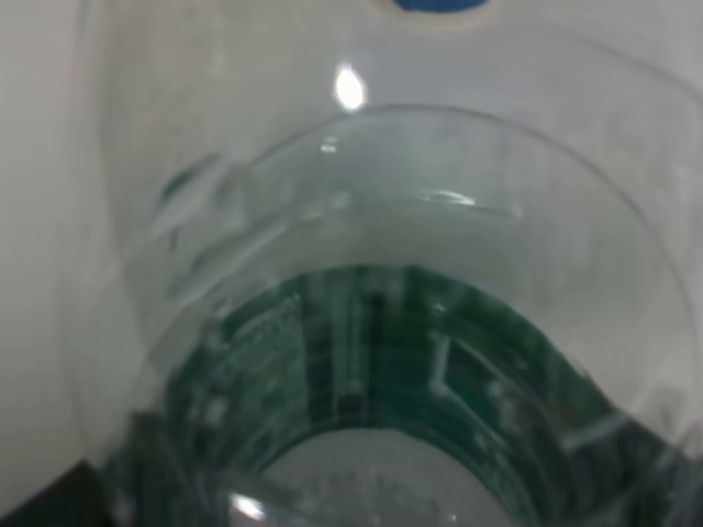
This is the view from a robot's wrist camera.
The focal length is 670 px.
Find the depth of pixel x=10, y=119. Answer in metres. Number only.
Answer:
0.204
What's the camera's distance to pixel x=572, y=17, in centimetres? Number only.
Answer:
28.3
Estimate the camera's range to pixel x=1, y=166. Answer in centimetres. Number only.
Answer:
19.9
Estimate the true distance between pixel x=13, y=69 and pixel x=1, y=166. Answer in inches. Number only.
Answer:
1.4
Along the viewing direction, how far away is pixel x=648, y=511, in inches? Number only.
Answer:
3.8
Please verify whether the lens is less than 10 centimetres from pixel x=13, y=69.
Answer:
No
